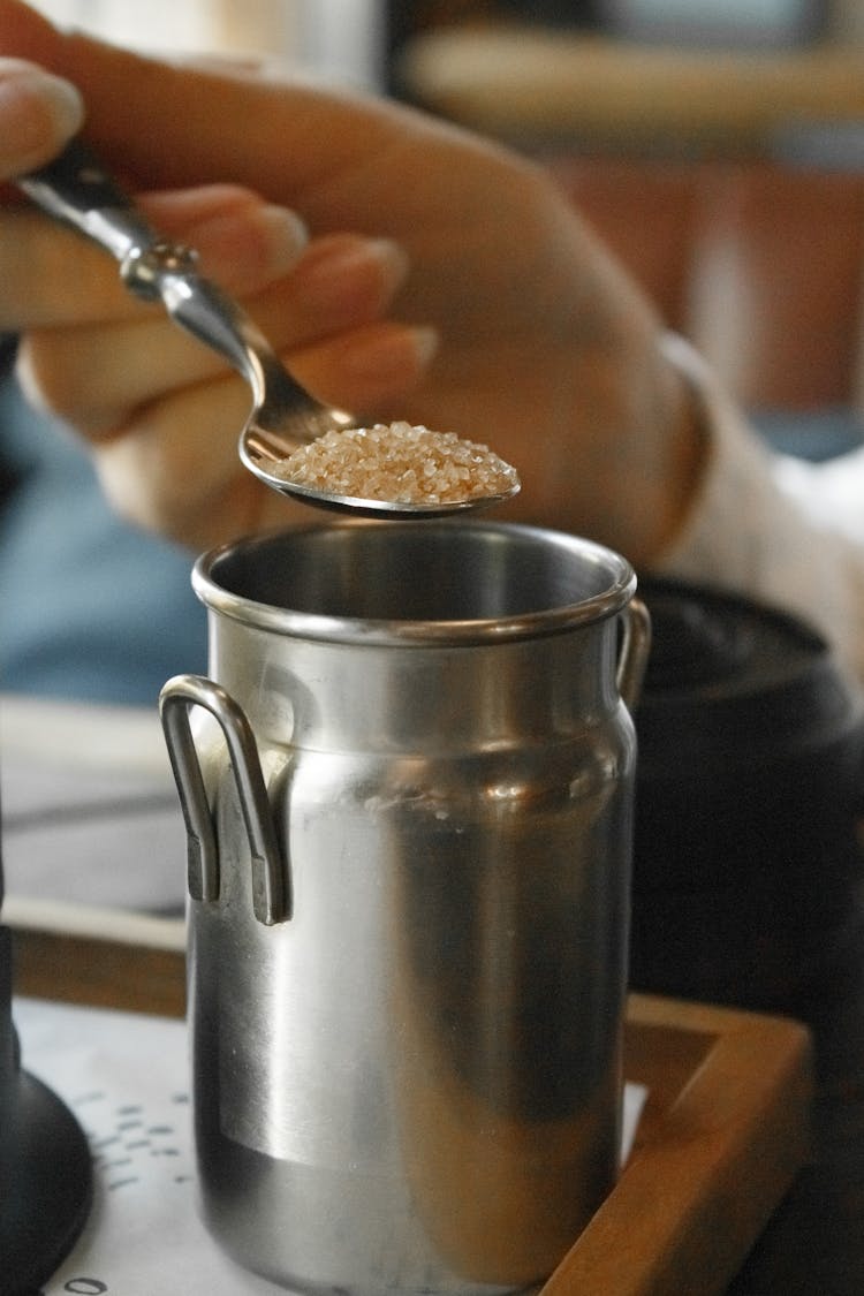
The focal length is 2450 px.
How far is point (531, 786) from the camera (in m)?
0.302
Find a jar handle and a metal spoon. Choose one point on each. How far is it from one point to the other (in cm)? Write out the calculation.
Jar handle: pixel (248, 795), depth ≈ 29.9 cm
Metal spoon: pixel (211, 327), depth ≈ 37.4 cm
Difference in the image plane ≈ 6.8 cm
Depth difference = 37.4 − 29.9 = 7.5 cm
Total distance = √(difference in the image plane² + depth difference²) = √(6.8² + 7.5²) = 10.1 cm
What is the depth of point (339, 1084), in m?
0.305
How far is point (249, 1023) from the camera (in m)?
0.310
